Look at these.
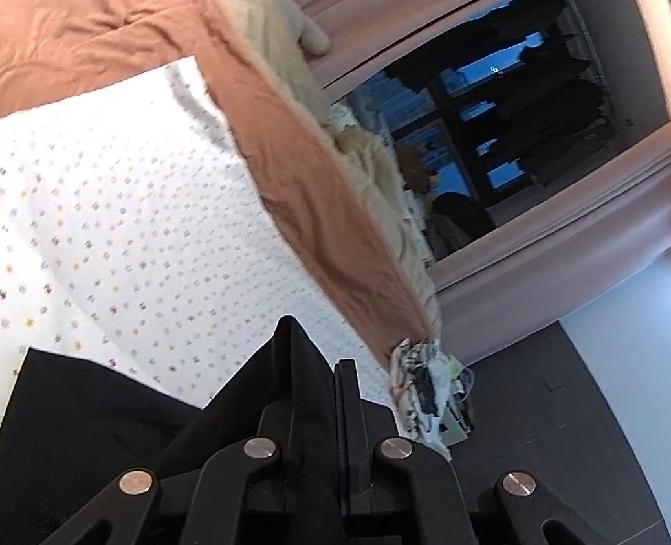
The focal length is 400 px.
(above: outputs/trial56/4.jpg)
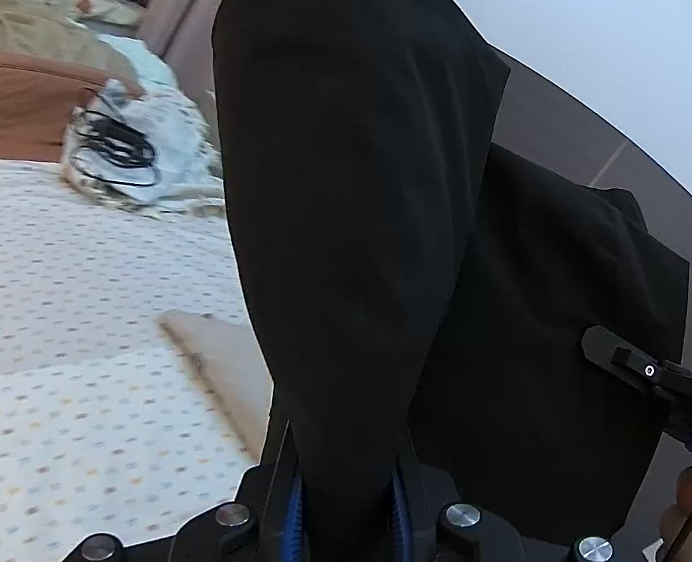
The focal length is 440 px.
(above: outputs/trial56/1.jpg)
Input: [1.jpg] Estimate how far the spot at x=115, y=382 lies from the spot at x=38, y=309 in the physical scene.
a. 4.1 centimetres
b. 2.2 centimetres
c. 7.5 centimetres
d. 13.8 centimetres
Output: d
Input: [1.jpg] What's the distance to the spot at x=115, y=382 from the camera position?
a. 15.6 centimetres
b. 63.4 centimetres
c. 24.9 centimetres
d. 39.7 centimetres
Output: d
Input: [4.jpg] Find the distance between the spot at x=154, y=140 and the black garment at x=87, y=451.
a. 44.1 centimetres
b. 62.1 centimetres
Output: a
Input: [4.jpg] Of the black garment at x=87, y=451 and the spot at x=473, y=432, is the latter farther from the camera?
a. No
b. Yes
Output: b
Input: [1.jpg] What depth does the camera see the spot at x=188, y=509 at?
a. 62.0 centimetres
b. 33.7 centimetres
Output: b
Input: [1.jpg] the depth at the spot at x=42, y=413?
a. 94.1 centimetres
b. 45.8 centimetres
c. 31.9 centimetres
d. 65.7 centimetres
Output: c
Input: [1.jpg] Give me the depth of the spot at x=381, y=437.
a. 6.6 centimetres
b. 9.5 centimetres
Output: b
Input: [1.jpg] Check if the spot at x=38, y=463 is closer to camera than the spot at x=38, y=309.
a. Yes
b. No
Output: a
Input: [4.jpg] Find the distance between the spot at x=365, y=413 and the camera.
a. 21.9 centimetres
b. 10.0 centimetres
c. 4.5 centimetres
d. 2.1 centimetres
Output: b
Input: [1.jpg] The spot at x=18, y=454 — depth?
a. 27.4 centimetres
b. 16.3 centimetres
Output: a
